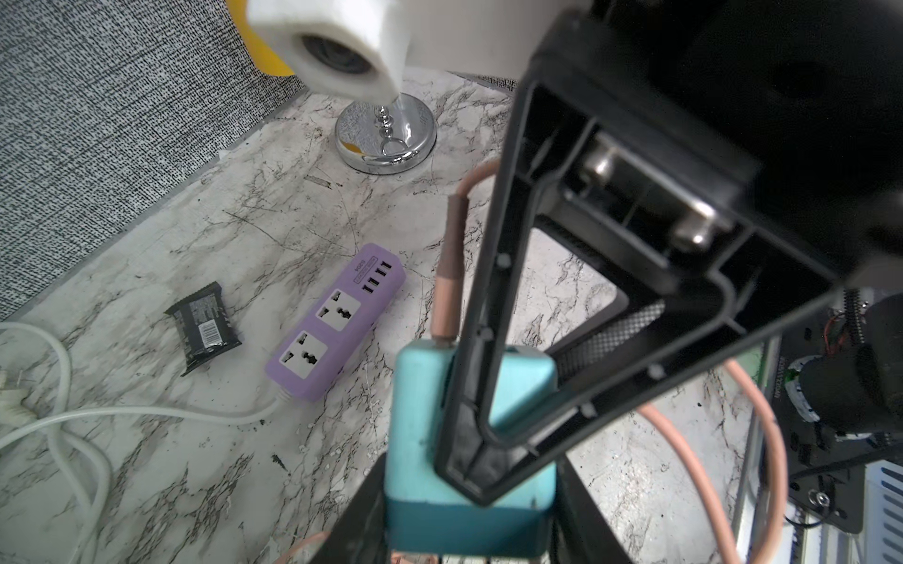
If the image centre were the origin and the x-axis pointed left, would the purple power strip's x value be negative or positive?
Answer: Positive.
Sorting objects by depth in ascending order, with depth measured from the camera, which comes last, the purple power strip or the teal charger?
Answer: The purple power strip.
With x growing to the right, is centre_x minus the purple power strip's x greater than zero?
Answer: Yes.
